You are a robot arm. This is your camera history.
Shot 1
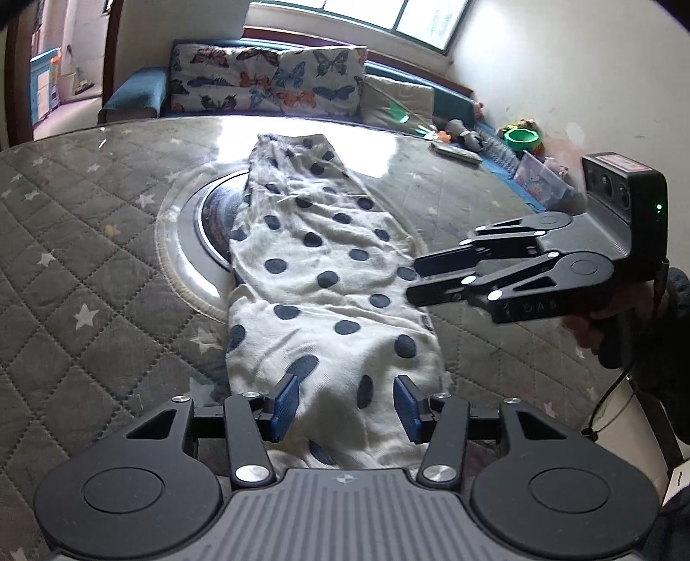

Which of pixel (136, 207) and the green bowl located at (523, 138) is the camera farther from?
green bowl located at (523, 138)
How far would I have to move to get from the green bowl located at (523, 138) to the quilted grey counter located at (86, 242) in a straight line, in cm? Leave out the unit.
248.6
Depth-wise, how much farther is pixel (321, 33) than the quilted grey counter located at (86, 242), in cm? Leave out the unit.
158.9
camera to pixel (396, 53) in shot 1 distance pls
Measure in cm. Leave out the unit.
212.3
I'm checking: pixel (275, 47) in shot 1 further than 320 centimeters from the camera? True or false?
false
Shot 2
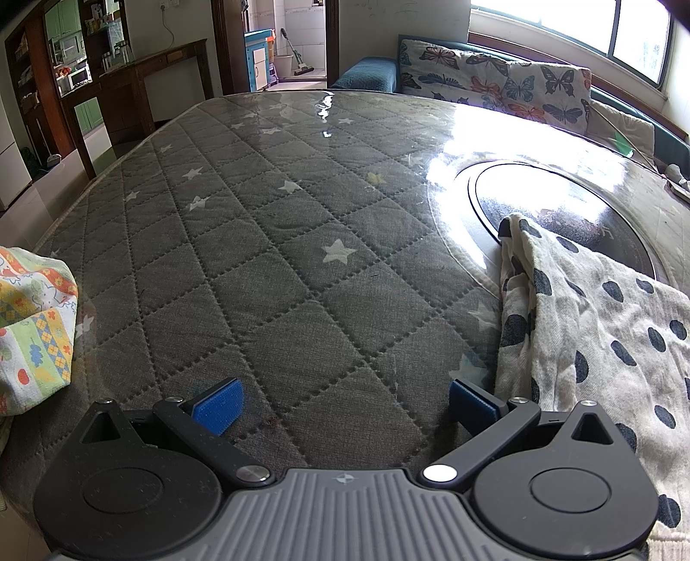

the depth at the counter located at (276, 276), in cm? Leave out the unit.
19.5
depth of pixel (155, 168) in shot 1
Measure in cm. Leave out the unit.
32.1
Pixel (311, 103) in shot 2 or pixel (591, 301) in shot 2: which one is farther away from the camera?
pixel (311, 103) in shot 2
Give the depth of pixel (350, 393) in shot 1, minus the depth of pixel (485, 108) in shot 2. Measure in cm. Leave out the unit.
-112.5
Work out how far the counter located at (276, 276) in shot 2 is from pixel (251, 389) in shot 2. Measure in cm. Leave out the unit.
7.4
